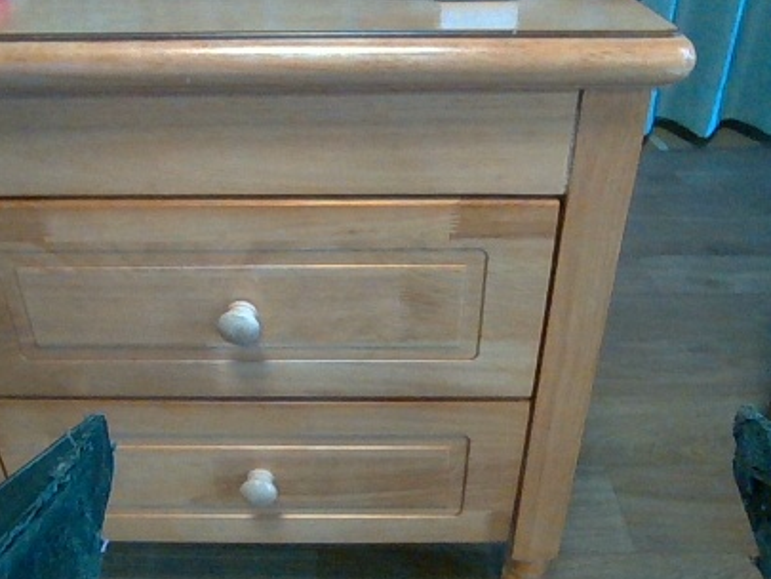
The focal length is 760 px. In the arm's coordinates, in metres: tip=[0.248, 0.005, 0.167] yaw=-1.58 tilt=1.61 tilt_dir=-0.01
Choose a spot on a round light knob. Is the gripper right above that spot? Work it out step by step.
Round light knob: at (242, 322)
Going straight down, the gripper lands: below the image
Error right in the image ≈ -0.078 m
Error up in the image ≈ 0.302 m
Image right, in the arm's axes = (cos(yaw), sin(yaw)) = (cos(-1.58), sin(-1.58)) = (-0.009, -1.000)
Image up, in the arm's axes = (-sin(yaw), cos(yaw)) = (1.000, -0.009)
Move = error right * image right + error up * image up = -0.078 * (-0.009, -1.000) + 0.302 * (1.000, -0.009) = (0.303, 0.075) m
Goal = tip + move = (0.248, 0.005) + (0.303, 0.075) = (0.551, 0.080) m
Length of the move = sqrt(0.303^2 + 0.075^2) = 0.312 m
Lined up (within 0.02 m)? 0.312 >= 0.02, so no
